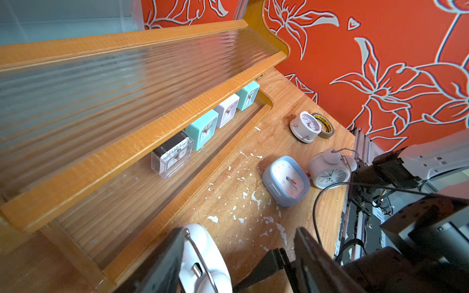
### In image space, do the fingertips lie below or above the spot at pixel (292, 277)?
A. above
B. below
A

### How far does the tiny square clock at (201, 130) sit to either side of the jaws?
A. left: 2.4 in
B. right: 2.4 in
A

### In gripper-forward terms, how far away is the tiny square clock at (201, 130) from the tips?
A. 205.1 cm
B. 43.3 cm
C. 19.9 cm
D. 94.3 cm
C

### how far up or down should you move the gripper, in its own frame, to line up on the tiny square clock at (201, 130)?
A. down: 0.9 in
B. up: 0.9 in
A

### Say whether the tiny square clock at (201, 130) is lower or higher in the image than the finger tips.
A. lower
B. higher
B

